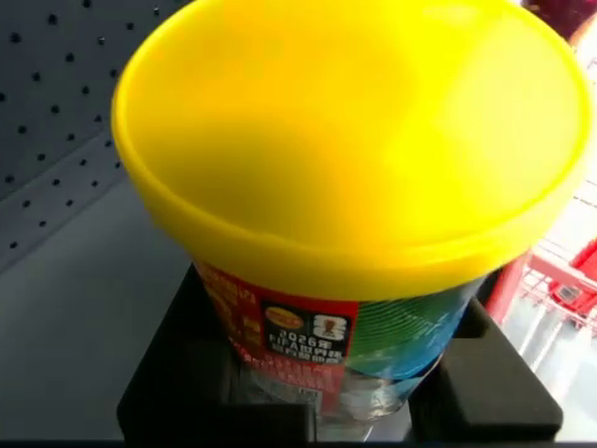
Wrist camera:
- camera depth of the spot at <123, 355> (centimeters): 25.5
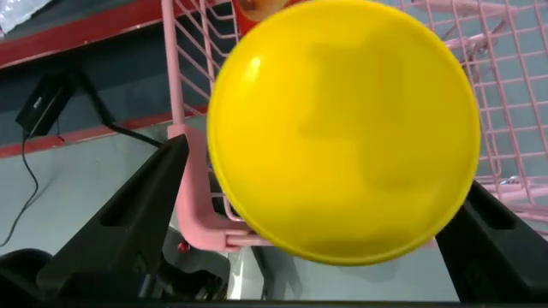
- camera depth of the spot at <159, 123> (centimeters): 94.6
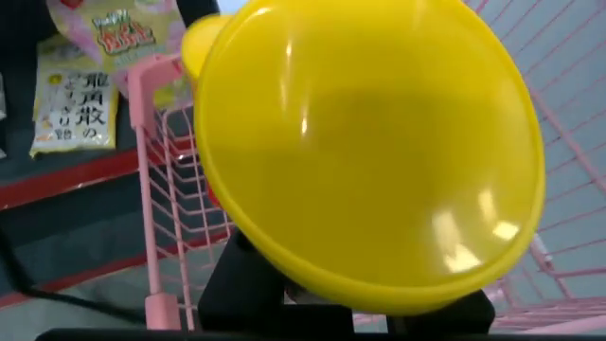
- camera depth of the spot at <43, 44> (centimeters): 59.7
